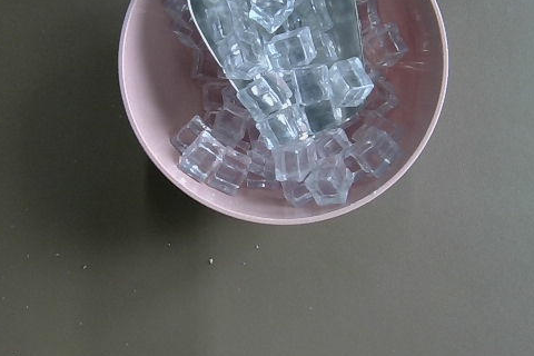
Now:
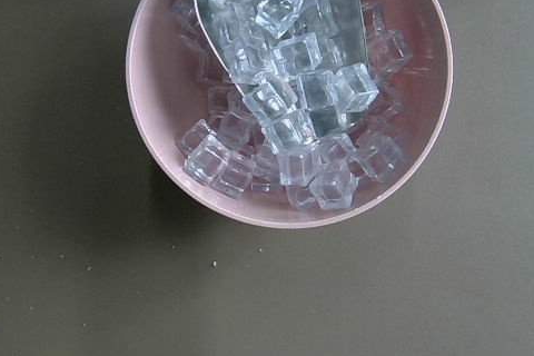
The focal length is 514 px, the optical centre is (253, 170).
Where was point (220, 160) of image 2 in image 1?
[215, 157]
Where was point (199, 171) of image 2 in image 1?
[194, 168]
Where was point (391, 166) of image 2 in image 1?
[387, 161]
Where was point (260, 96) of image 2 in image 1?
[255, 91]
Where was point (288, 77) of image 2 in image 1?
[283, 72]
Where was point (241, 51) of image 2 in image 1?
[235, 46]
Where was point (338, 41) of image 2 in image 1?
[333, 35]
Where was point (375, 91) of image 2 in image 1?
[370, 86]
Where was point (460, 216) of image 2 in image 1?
[457, 210]
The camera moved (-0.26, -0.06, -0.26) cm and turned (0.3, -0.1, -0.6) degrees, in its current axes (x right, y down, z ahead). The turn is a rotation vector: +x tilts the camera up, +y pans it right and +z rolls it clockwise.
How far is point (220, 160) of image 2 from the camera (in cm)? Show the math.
Match in image 1: (215, 157)
Lens distortion: small
Corrected for the turn = (215, 157) rotated by (-0.3, 0.1, 0.6) degrees = (216, 159)
Disparity in x = 216 - 220 = -4 px, too small to triangulate
Depth ≈ 34.0 cm
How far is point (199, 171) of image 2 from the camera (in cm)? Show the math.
Match in image 1: (194, 168)
Lens distortion: small
Corrected for the turn = (194, 168) rotated by (-0.3, 0.1, 0.6) degrees = (195, 170)
Disparity in x = 195 - 199 = -4 px, too small to triangulate
Depth ≈ 33.9 cm
